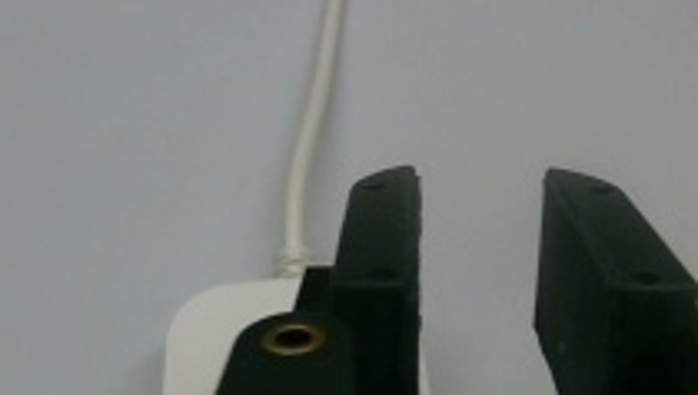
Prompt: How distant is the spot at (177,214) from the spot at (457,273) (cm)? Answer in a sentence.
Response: From the spot at (457,273) to the spot at (177,214) it is 9.9 centimeters.

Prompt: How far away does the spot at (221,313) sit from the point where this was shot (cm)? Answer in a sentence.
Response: The spot at (221,313) appears at a camera distance of 19.8 centimeters.

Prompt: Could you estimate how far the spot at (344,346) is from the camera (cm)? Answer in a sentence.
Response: The spot at (344,346) sits 7.5 centimeters from the camera.

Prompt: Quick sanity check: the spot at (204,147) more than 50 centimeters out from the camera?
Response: No

